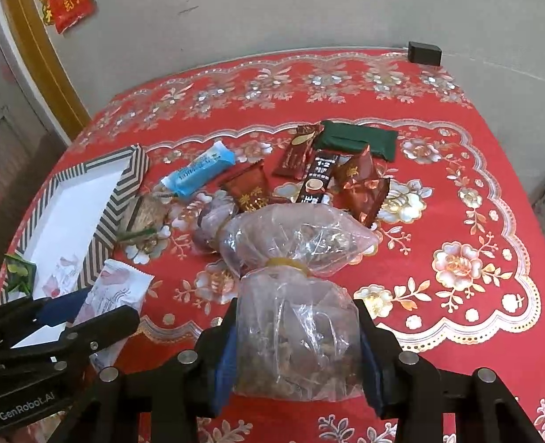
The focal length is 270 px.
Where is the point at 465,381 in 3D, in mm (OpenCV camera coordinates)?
(59, 49, 57)

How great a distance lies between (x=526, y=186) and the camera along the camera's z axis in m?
0.69

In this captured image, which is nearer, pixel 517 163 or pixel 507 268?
pixel 507 268

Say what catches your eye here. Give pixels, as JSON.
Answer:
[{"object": "clear tied bag", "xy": [295, 337]}]

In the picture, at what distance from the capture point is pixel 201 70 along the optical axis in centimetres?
55.8

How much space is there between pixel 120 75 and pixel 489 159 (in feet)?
2.81

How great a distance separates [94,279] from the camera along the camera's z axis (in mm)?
232

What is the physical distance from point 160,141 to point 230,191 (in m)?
0.21

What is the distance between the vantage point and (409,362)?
0.07 meters

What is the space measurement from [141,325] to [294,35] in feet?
2.03

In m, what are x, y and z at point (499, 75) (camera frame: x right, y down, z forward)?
(0.575, -0.403, 0.446)

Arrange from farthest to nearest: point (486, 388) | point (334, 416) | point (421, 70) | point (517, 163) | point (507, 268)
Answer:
point (517, 163)
point (421, 70)
point (507, 268)
point (334, 416)
point (486, 388)

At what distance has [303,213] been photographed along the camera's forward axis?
124mm

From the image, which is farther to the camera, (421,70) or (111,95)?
(111,95)

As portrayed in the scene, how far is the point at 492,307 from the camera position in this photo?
0.16 metres

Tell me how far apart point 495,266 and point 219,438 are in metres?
0.27

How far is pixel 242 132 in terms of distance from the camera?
352 mm

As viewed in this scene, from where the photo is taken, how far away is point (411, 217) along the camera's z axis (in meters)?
0.23
